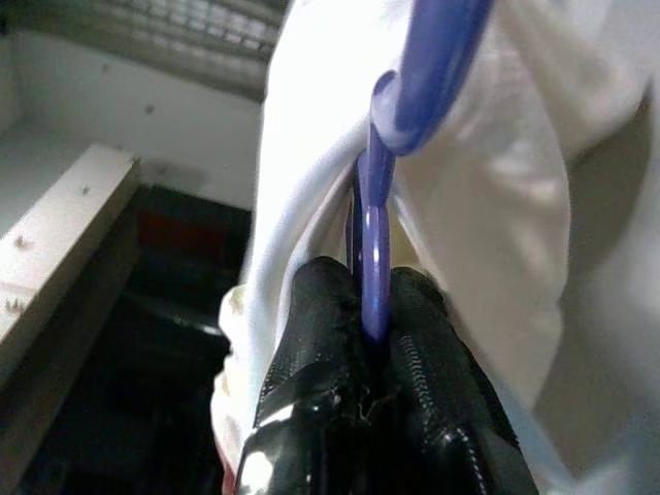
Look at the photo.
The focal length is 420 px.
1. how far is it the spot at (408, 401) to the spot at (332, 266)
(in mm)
Roughly 36 millimetres.
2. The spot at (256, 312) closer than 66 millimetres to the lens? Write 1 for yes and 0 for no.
0
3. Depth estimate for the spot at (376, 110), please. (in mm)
Roughly 62 millimetres.
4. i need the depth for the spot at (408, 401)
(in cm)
Roughly 6.0 centimetres.
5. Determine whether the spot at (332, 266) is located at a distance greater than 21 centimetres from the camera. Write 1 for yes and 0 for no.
0
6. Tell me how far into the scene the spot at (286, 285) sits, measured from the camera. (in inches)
Roughly 4.4 inches.
